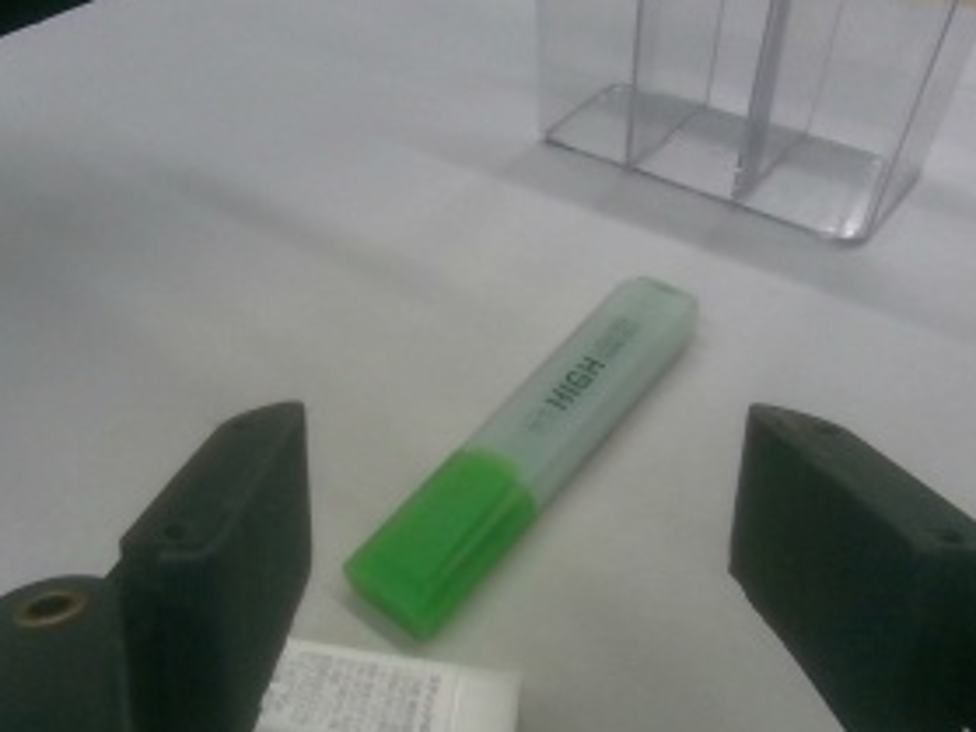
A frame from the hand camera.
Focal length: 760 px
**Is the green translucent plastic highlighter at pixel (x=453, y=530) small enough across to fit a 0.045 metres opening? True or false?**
true

